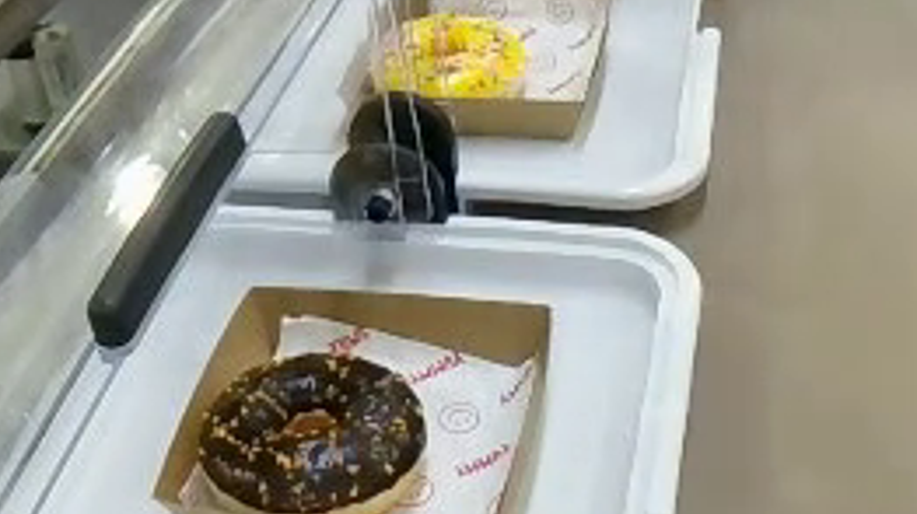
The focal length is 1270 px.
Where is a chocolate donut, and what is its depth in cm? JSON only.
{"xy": [316, 435], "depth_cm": 51.1}
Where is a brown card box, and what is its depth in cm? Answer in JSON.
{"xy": [488, 330], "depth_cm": 56.1}
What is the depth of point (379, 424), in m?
0.513
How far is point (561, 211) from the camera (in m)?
0.649
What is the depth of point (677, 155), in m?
0.655
